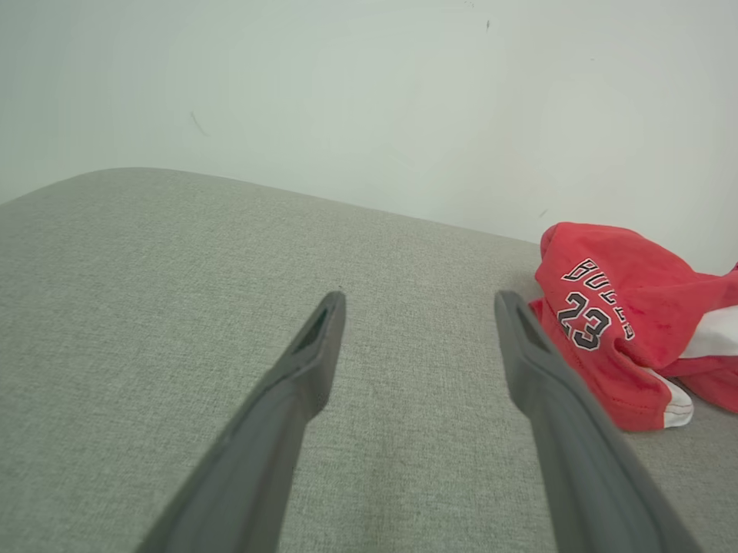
(1) Give the 3D distance separating point (x=279, y=184) and point (x=207, y=338). Use cm.
Solution: 42.7 cm
(2) Point (x=678, y=373) to point (x=570, y=153), how far? Use cm.
Solution: 42.6 cm
(3) Which of the two, point (x=279, y=184) or point (x=678, y=373), is further from the camera?
Solution: Point (x=279, y=184)
(4) depth of point (x=44, y=259)
Use cm.
Solution: 26.8 cm
(5) What is the distance between point (x=44, y=259) and point (x=684, y=414), measured point to point? Use cm.
Solution: 42.1 cm
(6) From this vantage point, how far off is point (x=570, y=153)? Use cm.
Solution: 54.7 cm
